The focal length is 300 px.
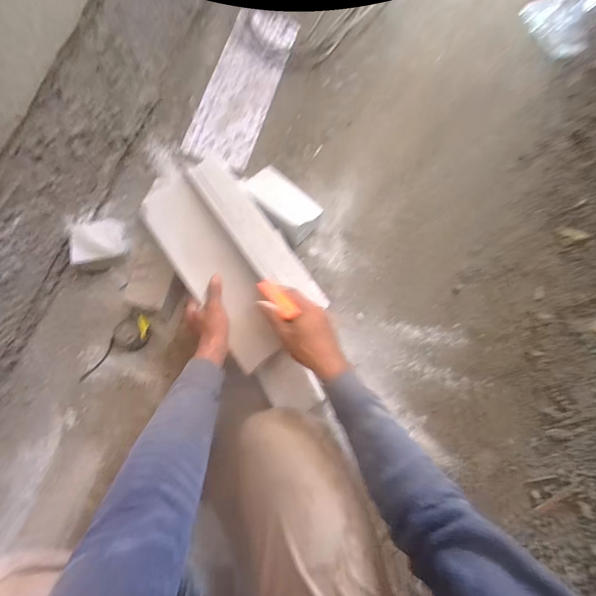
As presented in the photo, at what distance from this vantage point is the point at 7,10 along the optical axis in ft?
1.635

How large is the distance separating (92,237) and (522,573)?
0.890 m

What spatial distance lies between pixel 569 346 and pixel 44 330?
1242mm

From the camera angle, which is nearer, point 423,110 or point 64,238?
point 64,238

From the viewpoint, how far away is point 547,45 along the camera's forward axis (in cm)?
93.9

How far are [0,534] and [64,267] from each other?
0.591 metres

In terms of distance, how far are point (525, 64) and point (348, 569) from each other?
49.33 inches

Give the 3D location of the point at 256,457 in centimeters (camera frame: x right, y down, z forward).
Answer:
(-5.7, 22.4, 40.7)

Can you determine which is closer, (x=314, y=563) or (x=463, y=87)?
(x=314, y=563)

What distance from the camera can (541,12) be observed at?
98.4 cm

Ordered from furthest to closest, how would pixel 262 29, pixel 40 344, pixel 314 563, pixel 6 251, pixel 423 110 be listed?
pixel 262 29, pixel 423 110, pixel 40 344, pixel 6 251, pixel 314 563

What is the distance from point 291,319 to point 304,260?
36.6 centimetres

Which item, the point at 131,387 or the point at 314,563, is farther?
the point at 131,387

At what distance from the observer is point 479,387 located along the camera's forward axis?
69.7 centimetres

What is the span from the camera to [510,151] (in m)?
0.840

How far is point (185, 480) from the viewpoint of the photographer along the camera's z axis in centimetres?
32.6

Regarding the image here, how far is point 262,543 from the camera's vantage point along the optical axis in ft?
1.243

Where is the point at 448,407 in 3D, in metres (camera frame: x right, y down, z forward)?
(0.349, 0.258, 0.690)

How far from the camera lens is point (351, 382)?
0.390 m

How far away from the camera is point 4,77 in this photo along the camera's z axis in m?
0.516

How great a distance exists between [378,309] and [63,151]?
779mm

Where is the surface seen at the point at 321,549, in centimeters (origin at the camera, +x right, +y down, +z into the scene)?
(2.9, 30.7, 34.8)

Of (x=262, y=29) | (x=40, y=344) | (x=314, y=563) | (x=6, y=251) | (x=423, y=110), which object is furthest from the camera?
(x=262, y=29)
